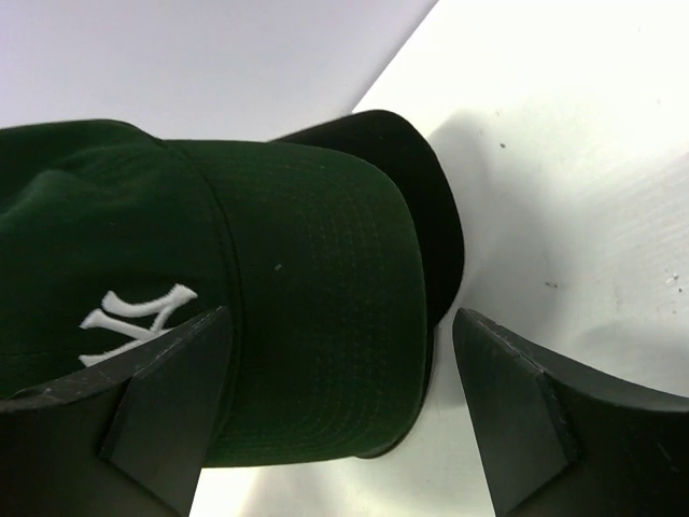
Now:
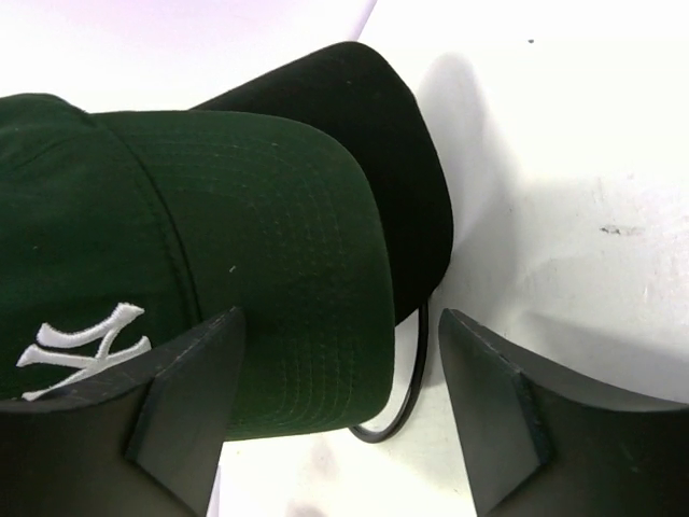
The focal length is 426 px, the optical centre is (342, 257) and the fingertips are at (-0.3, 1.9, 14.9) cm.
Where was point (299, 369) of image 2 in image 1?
[332, 369]
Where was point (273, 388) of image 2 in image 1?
[304, 389]
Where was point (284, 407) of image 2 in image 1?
[312, 414]
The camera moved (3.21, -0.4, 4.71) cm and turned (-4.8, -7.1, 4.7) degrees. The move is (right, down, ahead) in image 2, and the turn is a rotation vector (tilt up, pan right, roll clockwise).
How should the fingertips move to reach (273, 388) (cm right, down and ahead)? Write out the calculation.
In image 1: (304, 389)
Lens distortion: small
With the camera's turn undone = (304, 389) rotated by (4.8, 7.1, -4.7) degrees = (366, 351)
Shift in x = 366 − 273 = 93 px
Pixels from centre = 366 − 342 = 24 px
Depth = (focal length × move right − pixels from centre × move ahead) ÷ shift = (426 × 3.21 − 24 × 4.71) ÷ 93 = (1367.46 − 113.04) ÷ 93 = 1254.42 ÷ 93 = 13.5 cm
Right of the camera = (x − centre x) × depth ÷ focal length = (273 − 342) × 13.5 ÷ 426 = -2.2 cm
Down from the camera = (y − centre y) × depth ÷ focal length = (388 − 257) × 13.5 ÷ 426 = 4.2 cm
From the fingertips = (right, down, depth) − fingertips = (-2.2, 4.2, 13.5) − (-0.3, 1.9, 14.9) = (-1.9, 2.3, -1.4) cm
If I closed now, would that point be between the fingertips? maybe
